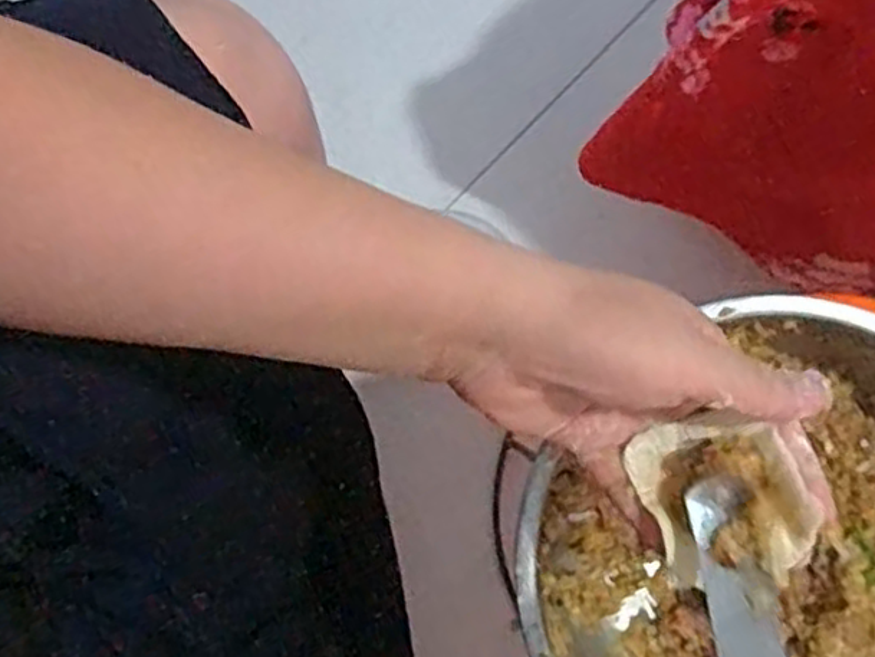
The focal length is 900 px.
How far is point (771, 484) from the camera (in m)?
0.30
